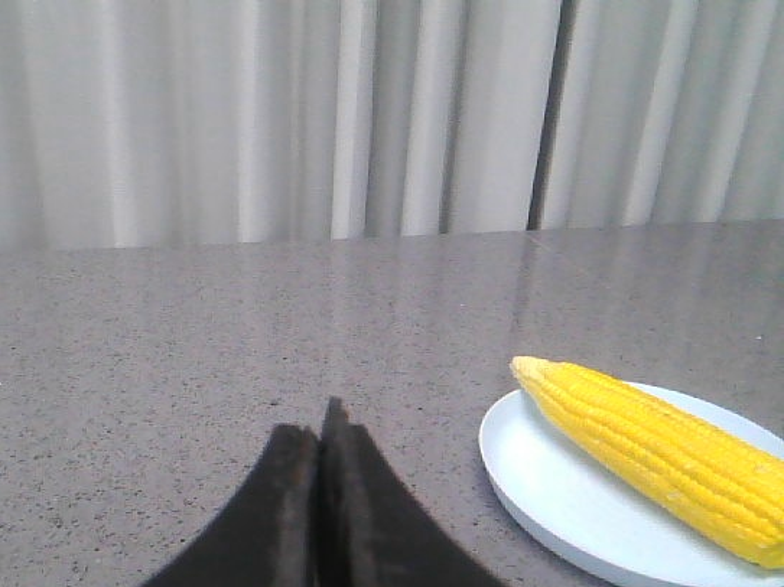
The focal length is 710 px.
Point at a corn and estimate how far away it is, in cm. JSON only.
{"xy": [708, 476], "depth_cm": 34.8}
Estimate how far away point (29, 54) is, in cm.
67.5
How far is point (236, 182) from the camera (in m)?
0.760
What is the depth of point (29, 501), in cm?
37.8
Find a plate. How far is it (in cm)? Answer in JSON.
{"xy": [571, 504], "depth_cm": 38.2}
